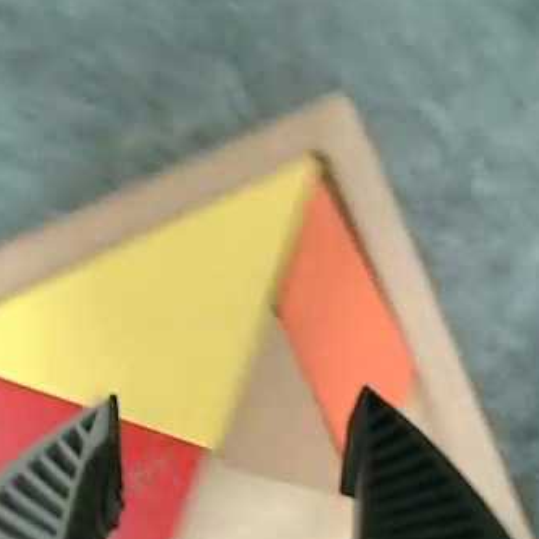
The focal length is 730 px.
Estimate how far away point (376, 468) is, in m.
0.105
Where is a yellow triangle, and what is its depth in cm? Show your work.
Pixel: (154, 322)
Endpoints: (111, 248), (205, 445)
Size in the image = √((205 - 111)² + (445 - 248)²) = 218 px
True size ≈ 4.9 cm
Distance = focal length · true size / size in the image = 730 · 4.9 / 218 = 16.4 cm
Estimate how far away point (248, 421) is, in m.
0.166
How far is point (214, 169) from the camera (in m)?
0.161
